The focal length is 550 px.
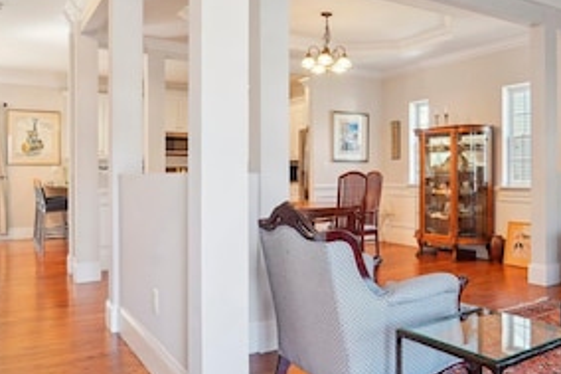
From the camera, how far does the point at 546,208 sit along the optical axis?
4.69 m

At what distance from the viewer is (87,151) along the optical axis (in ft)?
19.3

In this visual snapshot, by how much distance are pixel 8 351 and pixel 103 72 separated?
6318 mm

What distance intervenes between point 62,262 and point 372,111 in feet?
14.6

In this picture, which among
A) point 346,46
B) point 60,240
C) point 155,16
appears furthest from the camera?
point 60,240

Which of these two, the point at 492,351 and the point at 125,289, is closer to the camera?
the point at 492,351

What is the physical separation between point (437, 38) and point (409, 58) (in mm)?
878

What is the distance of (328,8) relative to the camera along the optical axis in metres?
5.54

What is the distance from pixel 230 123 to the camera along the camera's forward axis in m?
2.28

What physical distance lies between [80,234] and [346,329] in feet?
14.0

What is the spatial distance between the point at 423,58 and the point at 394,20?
1.36 m

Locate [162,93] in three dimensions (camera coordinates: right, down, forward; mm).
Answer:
(-1318, -1120, 7046)

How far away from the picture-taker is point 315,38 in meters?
6.65

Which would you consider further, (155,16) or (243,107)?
(155,16)

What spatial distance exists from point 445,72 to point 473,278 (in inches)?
122

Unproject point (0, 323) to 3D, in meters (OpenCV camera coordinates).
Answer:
(-1.83, 0.92, 4.29)

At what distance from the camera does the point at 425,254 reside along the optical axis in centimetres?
662

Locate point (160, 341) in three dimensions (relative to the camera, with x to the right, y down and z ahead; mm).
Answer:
(-565, 778, 3014)

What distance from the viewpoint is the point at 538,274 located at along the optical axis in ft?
15.5

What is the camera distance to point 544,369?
2688mm

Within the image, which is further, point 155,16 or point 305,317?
point 155,16

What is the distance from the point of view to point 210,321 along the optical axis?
7.42 feet

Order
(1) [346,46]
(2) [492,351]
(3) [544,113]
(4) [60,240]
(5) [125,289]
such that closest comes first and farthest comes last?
(2) [492,351]
(5) [125,289]
(3) [544,113]
(1) [346,46]
(4) [60,240]
